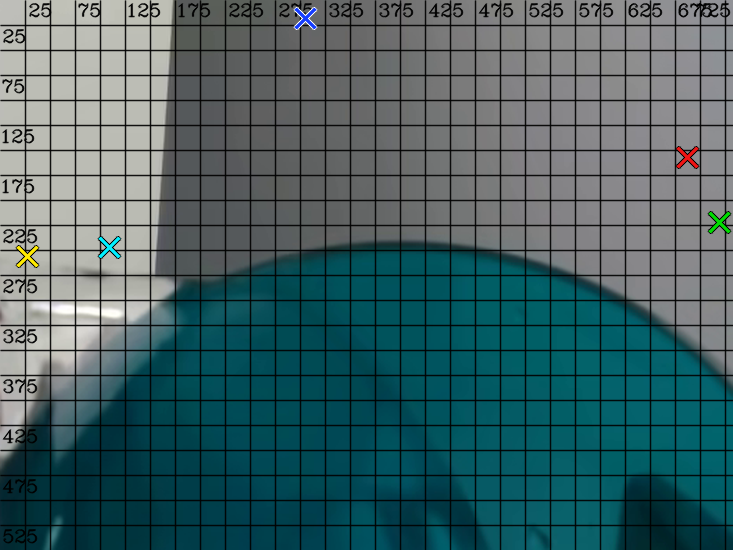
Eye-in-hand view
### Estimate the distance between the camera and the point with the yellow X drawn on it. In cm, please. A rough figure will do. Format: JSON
{"estimate_cm": 24}

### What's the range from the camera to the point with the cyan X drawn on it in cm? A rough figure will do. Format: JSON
{"estimate_cm": 27}

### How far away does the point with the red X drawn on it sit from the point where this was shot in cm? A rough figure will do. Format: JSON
{"estimate_cm": 35}

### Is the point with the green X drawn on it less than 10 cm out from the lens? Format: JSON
{"estimate": false}

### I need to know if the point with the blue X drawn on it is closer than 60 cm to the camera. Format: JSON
{"estimate": true}

